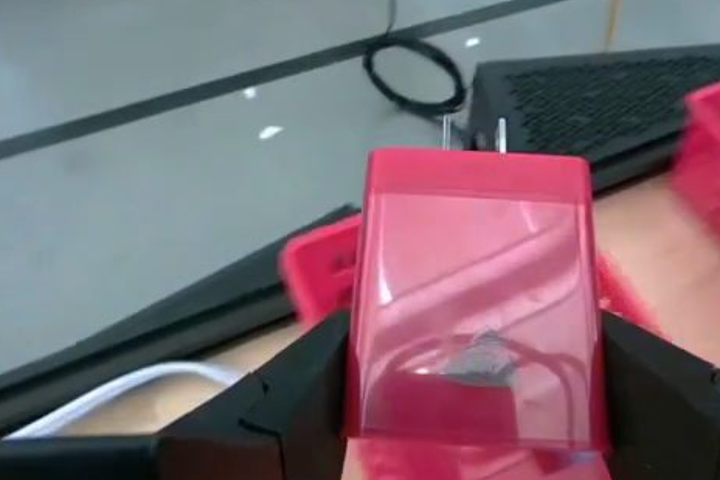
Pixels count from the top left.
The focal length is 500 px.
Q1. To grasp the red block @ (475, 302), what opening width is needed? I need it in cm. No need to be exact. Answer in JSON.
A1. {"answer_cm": 5}

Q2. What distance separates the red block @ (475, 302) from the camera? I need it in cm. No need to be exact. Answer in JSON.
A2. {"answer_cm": 9}

